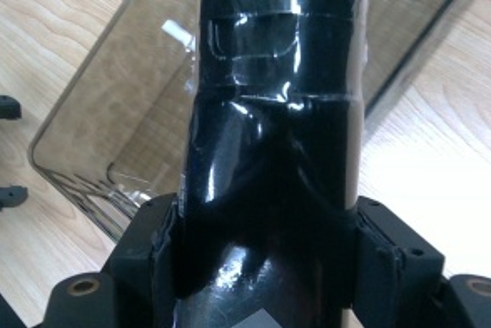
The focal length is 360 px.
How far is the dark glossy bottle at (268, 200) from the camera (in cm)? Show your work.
Actual size ≈ 3.9 cm
Endpoints: (181, 194), (353, 207)
Size in the image = √((353 - 181)² + (207 - 194)²) = 172 px
Depth = focal length · actual size / size in the image = 360 · 3.9 / 172 = 8.2 cm
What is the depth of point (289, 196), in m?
0.077
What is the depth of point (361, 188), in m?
0.234
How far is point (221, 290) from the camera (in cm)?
8.0
